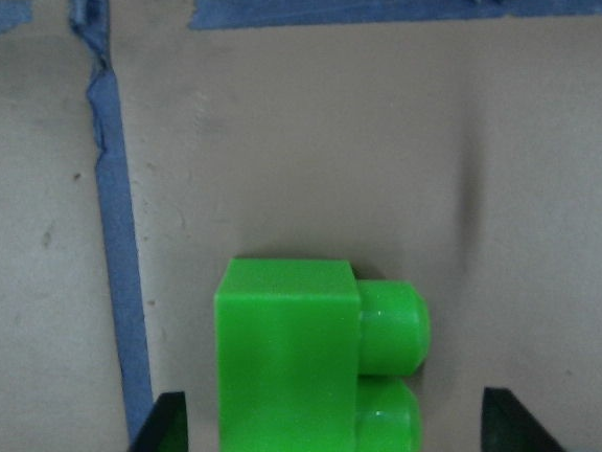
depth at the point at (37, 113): 0.144 m
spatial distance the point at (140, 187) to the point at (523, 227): 0.119 m
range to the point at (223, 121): 0.144 m
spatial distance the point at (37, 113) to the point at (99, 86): 0.021 m
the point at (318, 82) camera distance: 0.141 m
